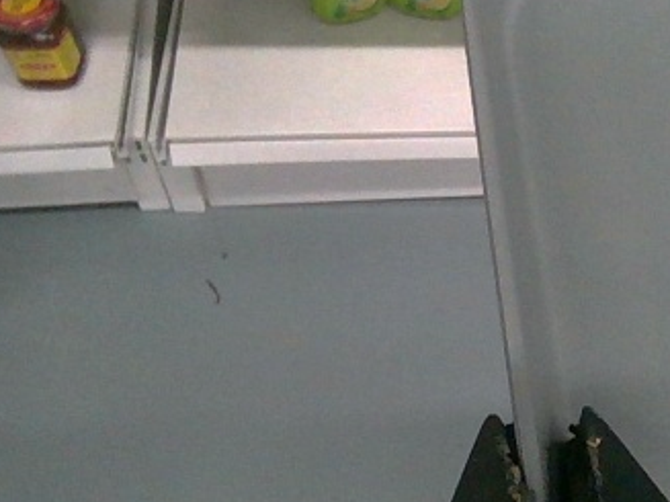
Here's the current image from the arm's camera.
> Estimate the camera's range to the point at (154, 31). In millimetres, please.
1071 millimeters
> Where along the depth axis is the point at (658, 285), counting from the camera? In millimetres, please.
111 millimeters
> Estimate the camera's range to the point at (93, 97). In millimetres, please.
1007 millimeters
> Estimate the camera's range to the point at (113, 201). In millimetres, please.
1120 millimeters
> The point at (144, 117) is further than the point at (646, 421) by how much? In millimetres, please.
903 millimeters
